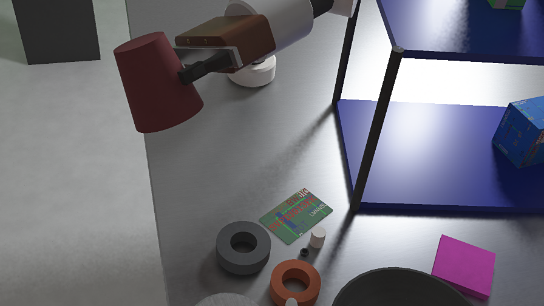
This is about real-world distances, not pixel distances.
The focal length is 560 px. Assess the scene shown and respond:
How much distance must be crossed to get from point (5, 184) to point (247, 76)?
3.961ft

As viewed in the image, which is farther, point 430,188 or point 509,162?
point 509,162

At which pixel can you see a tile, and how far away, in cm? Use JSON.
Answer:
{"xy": [464, 266], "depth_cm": 66.7}

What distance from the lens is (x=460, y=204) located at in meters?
0.741

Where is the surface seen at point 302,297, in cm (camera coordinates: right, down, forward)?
(3.3, 15.8, 60.6)

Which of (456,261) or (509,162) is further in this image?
(509,162)

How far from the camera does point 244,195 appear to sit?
73.4 cm

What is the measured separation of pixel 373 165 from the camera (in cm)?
78.2

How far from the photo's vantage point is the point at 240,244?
2.216ft

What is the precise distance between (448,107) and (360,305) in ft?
1.359

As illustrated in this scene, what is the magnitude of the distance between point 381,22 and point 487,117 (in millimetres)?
320

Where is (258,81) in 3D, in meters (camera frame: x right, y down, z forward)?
(-0.021, -0.115, 0.900)

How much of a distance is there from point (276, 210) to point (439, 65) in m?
0.473

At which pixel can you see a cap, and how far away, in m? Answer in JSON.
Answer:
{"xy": [317, 237], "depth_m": 0.667}

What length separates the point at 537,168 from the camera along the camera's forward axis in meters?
0.806

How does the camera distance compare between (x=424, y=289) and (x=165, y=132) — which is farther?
(x=165, y=132)

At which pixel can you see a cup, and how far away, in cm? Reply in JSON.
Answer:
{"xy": [155, 84], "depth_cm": 53.1}

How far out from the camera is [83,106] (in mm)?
2071

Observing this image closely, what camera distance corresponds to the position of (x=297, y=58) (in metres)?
0.982

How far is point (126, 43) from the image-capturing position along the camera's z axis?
1.825 feet
